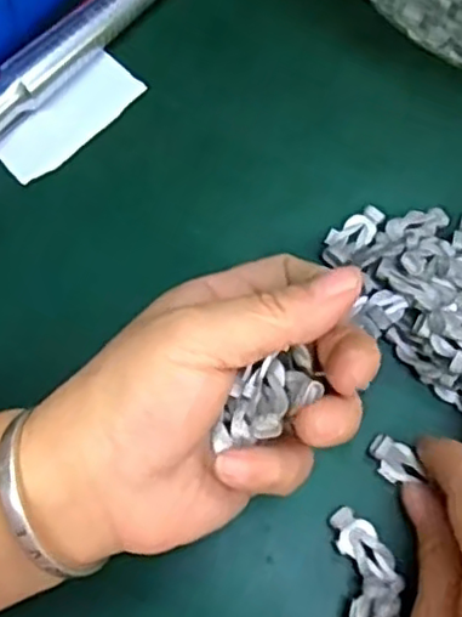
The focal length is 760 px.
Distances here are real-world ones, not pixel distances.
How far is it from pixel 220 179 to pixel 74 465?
167 mm

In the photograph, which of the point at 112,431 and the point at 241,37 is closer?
the point at 112,431

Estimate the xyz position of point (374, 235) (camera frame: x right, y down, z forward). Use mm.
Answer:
(63, -33, 340)

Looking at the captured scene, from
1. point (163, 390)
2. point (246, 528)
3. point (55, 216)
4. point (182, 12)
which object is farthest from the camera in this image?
point (182, 12)

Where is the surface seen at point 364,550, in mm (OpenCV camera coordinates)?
(50, 91, 295)

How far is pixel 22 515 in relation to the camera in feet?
0.743

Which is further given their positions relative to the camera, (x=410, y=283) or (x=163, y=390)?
(x=410, y=283)

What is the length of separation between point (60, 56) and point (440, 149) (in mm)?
185

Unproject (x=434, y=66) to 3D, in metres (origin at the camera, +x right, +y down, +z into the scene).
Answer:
(0.101, -0.120, 0.378)

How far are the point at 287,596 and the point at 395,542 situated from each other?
0.151 feet

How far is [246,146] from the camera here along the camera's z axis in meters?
0.356

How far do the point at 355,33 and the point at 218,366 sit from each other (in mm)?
231

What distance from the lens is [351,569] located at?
11.66 inches

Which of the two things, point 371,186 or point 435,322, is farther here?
point 371,186

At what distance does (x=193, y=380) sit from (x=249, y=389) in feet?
0.102

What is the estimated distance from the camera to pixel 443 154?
362 millimetres

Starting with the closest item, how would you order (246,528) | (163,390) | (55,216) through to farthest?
1. (163,390)
2. (246,528)
3. (55,216)

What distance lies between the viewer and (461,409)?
1.037 ft

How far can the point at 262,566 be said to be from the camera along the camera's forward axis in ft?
0.976

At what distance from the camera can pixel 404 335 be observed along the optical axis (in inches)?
12.59

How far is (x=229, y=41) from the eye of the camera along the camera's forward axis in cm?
37.0

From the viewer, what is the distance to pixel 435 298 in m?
0.322

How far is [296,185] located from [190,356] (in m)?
0.152
